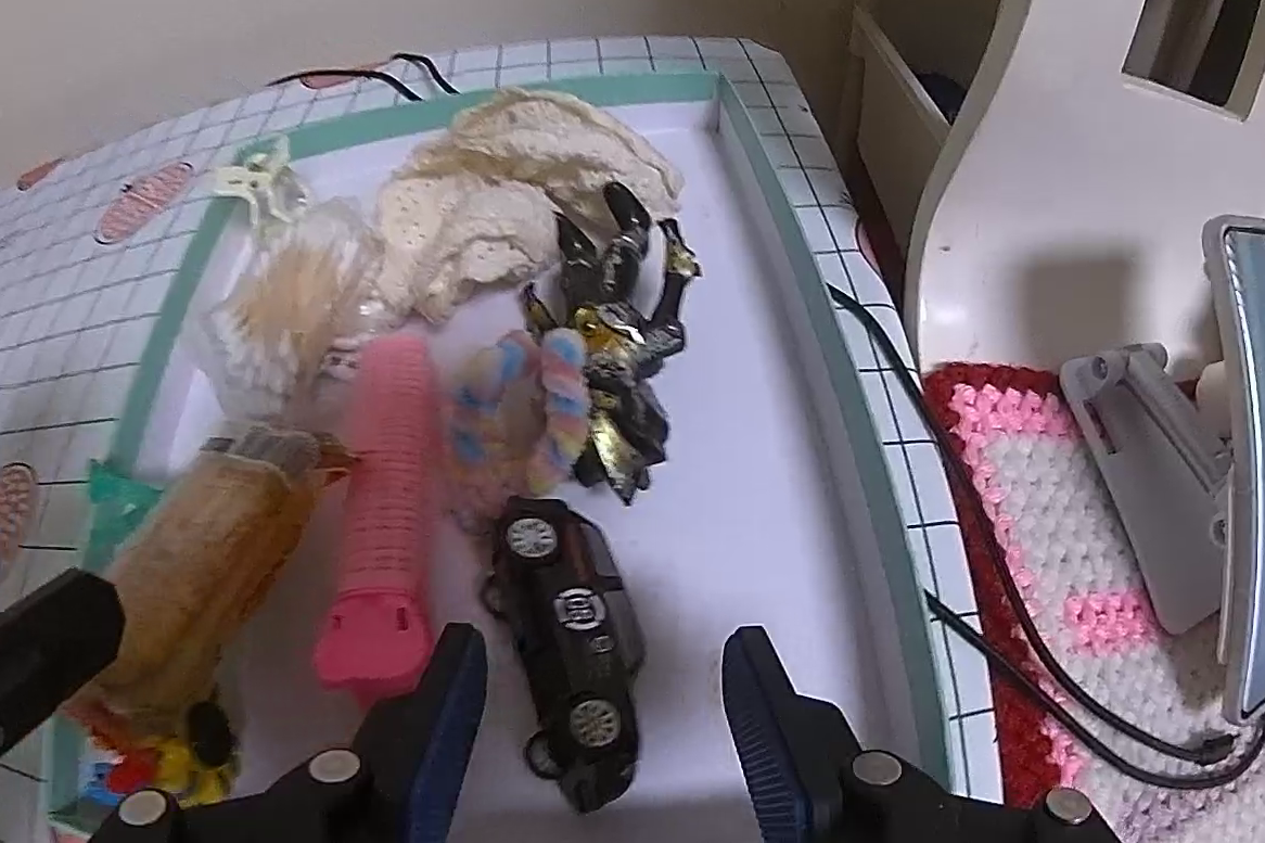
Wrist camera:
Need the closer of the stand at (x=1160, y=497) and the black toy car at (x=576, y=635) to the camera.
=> The black toy car
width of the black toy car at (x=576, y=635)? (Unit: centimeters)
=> About 2.8 cm
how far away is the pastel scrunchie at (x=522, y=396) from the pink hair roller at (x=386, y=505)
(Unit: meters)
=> About 0.044 m
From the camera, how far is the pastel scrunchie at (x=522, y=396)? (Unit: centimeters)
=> About 16.6 cm
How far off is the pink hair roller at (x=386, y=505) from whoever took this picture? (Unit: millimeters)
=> About 161 mm
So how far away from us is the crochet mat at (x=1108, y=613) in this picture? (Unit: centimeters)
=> About 17.3 cm
